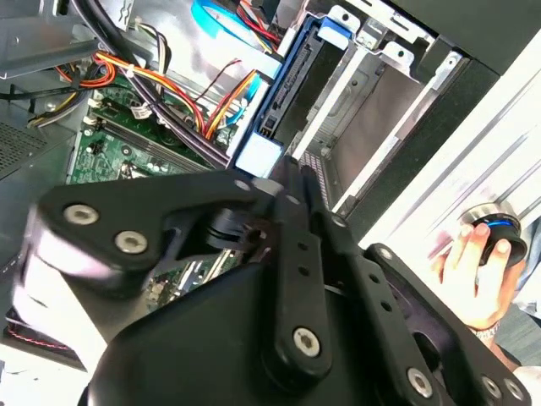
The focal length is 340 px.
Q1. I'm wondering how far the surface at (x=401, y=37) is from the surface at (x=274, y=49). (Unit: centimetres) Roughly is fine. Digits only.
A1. 9

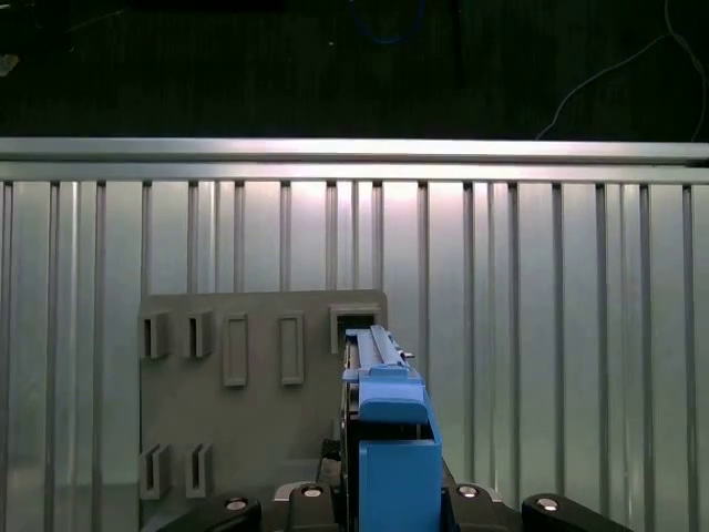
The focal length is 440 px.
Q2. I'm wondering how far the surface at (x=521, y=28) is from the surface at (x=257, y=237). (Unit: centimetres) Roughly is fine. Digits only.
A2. 116

